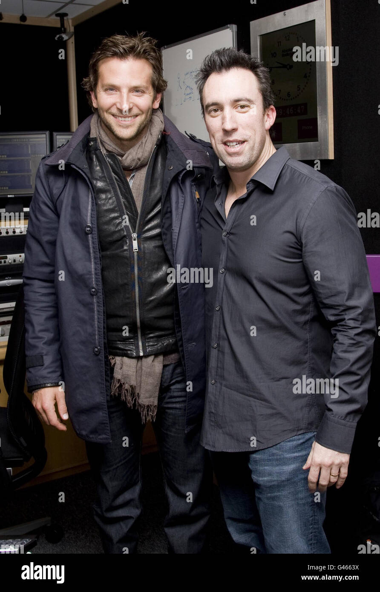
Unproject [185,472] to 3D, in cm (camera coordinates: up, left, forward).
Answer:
(-55, 1, 184)

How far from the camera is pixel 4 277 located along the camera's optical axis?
2635 mm

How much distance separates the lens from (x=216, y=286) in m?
1.56

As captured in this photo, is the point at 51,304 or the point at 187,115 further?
the point at 187,115

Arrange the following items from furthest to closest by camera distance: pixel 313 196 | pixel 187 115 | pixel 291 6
pixel 187 115, pixel 291 6, pixel 313 196

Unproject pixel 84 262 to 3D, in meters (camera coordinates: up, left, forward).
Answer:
(0.10, 0.30, 1.67)

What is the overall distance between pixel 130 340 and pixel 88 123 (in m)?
0.67

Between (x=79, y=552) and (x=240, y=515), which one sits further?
(x=79, y=552)

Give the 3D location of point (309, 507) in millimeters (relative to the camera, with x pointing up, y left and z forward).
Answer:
(-514, -291, 1446)

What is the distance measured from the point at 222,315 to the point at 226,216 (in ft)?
0.86

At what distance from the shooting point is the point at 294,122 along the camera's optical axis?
2352 millimetres

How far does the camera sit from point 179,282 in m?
1.64

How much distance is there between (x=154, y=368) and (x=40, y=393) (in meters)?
0.37

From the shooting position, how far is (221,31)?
8.96 feet

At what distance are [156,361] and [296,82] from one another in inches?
50.5

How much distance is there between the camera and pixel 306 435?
143 centimetres

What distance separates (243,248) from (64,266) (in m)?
0.56

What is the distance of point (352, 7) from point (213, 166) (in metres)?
0.89

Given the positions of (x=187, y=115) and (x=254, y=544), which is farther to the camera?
(x=187, y=115)

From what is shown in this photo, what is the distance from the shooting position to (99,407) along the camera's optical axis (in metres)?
1.71

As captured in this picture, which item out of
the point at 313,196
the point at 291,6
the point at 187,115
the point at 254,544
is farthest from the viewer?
the point at 187,115

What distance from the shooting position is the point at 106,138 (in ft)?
5.71

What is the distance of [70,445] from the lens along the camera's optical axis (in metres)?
2.95
